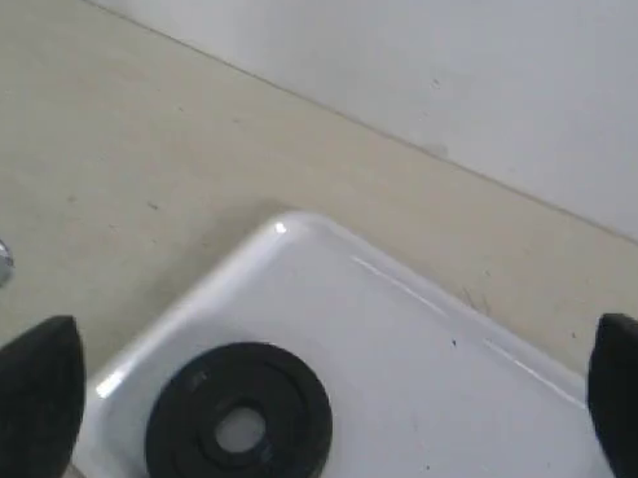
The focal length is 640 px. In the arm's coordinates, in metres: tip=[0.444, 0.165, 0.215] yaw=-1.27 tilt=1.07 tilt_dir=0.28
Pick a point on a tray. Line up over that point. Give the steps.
Tray: pixel (451, 409)
Spot straight below the gripper: below the picture
Offset right in the picture ~ 0.072 m
Offset up in the picture ~ 0.080 m
Picture right, in the arm's axes = (cos(yaw), sin(yaw)) = (cos(-1.27), sin(-1.27)) = (0.296, -0.955)
Picture up, in the arm's axes = (-sin(yaw), cos(yaw)) = (0.955, 0.296)
Move = offset right * picture right + offset up * picture up = 0.072 * (0.296, -0.955) + 0.080 * (0.955, 0.296) = (0.098, -0.045) m
New position = tip + move = (0.444, 0.165) + (0.098, -0.045) = (0.542, 0.120) m
Length of the move = sqrt(0.098**2 + (-0.045)**2) = 0.108 m
Lined up before the move (within 0.02 m)? 0.108 >= 0.02, so no
